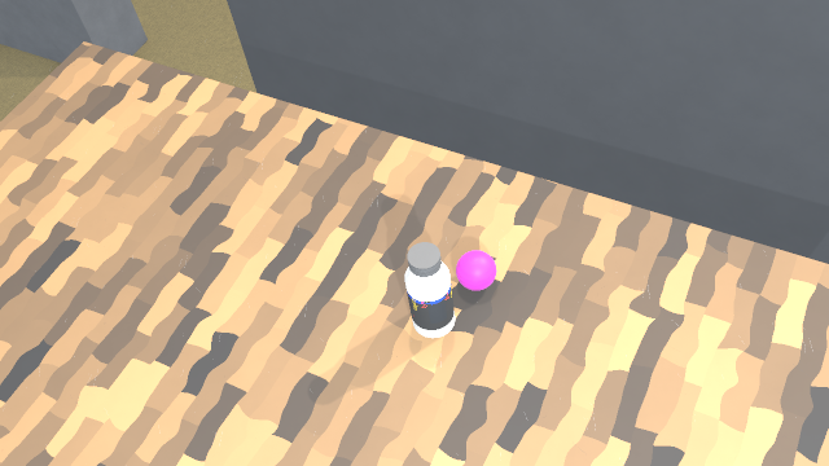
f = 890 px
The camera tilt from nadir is 38°.
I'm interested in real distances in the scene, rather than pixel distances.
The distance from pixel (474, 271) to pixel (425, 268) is 9.5 centimetres.
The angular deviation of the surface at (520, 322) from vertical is 90°.
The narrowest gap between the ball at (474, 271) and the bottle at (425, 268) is 2.0 centimetres.
